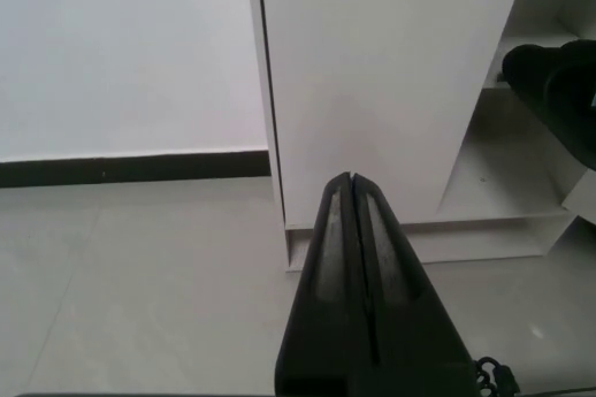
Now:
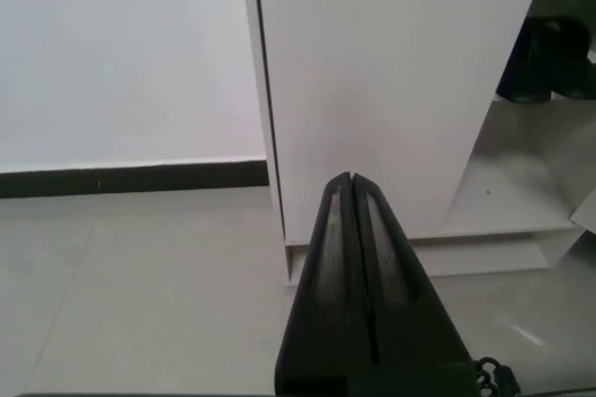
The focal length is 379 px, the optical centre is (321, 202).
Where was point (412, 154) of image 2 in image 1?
[407, 139]
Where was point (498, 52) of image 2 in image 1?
[489, 38]
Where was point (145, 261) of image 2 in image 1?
[148, 249]
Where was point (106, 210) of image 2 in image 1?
[109, 199]
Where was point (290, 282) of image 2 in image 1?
[290, 267]
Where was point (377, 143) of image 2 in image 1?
[374, 127]
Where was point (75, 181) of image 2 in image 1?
[79, 171]
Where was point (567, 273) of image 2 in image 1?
[561, 260]
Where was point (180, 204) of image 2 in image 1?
[181, 194]
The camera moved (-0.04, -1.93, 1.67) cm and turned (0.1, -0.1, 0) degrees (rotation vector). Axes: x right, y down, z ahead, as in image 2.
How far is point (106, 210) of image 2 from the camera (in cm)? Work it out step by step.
Match in image 1: (109, 199)
Lens distortion: small
With the camera's turn undone = (109, 199) rotated by (-0.1, 0.1, 0) degrees = (110, 200)
Disparity in y = 200 - 210 = -10 px
Pixels from centre = 200 - 202 = -2 px
Depth = (focal length * move down - pixels from centre * move ahead) / disparity = (379 * (-1.93) - (-2) * 1.67) / (-10) = (-731.47 - (-3.34)) / (-10) = -728.13 / (-10) = 72.8 cm
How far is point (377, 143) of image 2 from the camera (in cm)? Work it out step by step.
Match in image 1: (374, 127)
Lens distortion: small
With the camera's turn undone = (374, 127) rotated by (-0.1, 0.1, 0) degrees = (375, 128)
Disparity in y = 128 - 143 = -15 px
Pixels from centre = 128 - 202 = -74 px
Depth = (focal length * move down - pixels from centre * move ahead) / disparity = (379 * (-1.93) - (-74) * 1.67) / (-15) = (-731.47 - (-123.58)) / (-15) = -607.89 / (-15) = 40.5 cm
